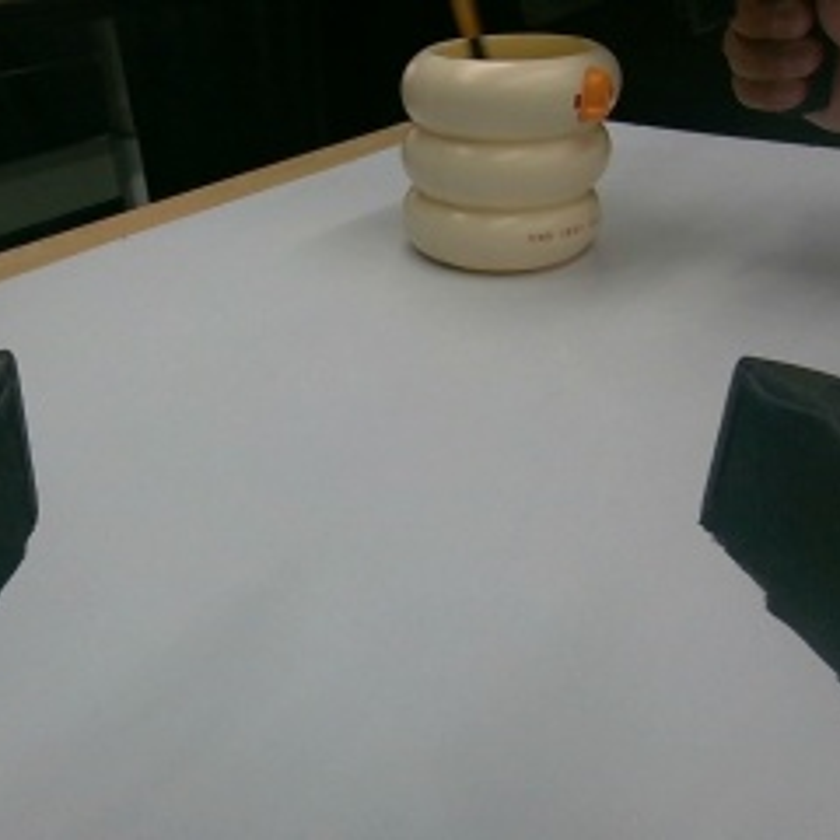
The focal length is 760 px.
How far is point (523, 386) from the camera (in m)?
0.301
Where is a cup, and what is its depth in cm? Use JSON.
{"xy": [512, 159], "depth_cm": 35.0}
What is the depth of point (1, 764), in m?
0.179
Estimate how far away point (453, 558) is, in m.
0.228
